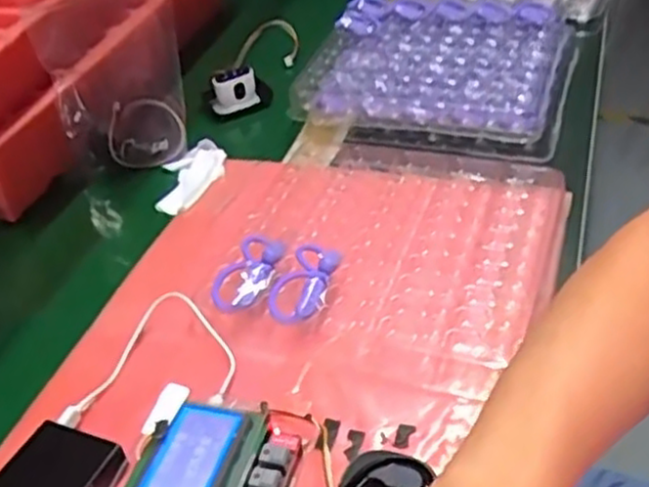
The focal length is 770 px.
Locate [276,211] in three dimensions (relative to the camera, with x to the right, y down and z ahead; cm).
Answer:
(-4.3, -2.8, 68.9)

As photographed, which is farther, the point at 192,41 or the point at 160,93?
the point at 192,41

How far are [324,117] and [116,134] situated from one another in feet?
0.704

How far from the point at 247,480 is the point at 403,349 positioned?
0.159m

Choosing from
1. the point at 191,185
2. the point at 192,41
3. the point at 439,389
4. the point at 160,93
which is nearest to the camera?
the point at 439,389

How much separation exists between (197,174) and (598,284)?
444mm

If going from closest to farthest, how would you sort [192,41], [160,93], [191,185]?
1. [191,185]
2. [160,93]
3. [192,41]

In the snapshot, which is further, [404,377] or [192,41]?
[192,41]

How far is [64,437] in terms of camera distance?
1.648ft

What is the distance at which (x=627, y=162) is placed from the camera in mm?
1736

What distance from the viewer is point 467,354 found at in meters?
0.549

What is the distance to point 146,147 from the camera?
798 millimetres

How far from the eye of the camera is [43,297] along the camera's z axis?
745 mm

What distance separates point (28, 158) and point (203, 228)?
18.7cm

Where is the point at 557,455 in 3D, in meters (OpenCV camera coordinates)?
(0.118, 0.107, 0.387)

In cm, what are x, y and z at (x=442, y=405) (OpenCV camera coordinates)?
(8.0, 11.1, 52.2)

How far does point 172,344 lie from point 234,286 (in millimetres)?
65

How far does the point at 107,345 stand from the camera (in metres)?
0.589

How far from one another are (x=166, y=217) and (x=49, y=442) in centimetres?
30.0

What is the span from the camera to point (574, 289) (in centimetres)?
46.1

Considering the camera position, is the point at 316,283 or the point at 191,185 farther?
the point at 191,185

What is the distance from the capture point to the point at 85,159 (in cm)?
77.6

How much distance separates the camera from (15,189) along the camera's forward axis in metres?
0.729
